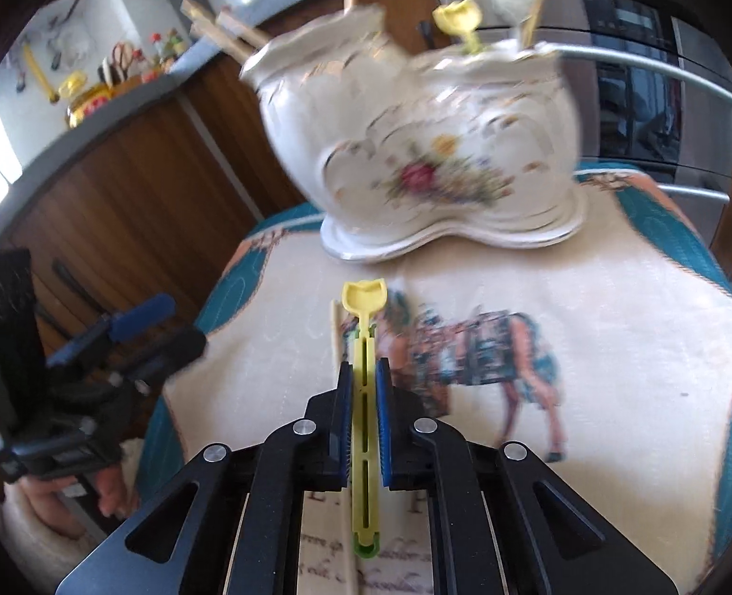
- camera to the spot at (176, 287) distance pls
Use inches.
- approx. 16.4 inches
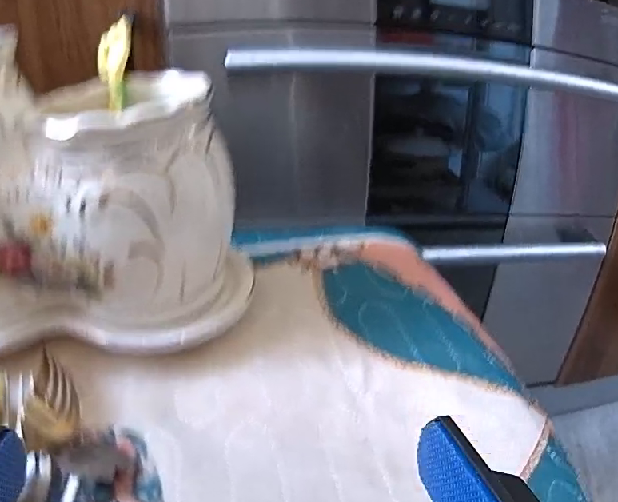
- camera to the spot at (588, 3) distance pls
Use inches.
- approx. 18.3 inches
